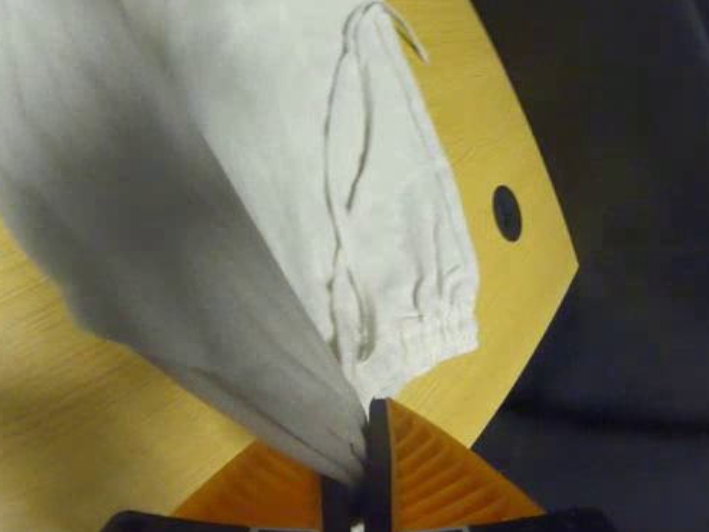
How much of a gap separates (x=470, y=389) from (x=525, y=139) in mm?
318

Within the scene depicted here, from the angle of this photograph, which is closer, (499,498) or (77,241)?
(499,498)

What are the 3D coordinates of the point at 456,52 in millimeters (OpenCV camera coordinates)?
(98, -227, 386)

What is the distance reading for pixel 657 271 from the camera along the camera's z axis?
0.431m

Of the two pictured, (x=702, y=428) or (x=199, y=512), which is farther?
(x=702, y=428)

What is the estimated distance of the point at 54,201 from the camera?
0.455ft

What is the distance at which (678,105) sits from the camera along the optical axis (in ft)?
1.053

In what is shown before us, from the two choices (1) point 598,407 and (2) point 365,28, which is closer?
(2) point 365,28

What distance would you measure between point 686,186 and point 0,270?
0.509 meters

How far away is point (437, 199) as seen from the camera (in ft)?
0.985

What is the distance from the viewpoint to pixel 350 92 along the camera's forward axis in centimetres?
26.8

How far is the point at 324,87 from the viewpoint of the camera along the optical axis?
25.5cm

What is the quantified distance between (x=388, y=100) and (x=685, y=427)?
53.6 centimetres

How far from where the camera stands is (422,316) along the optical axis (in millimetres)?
267

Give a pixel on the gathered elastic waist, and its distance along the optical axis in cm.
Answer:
(414, 323), 26.1 cm

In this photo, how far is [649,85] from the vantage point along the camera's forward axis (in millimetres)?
333

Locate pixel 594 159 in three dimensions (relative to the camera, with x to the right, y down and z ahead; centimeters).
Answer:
(25.9, -12.2, 43.5)

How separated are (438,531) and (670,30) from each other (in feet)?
1.429
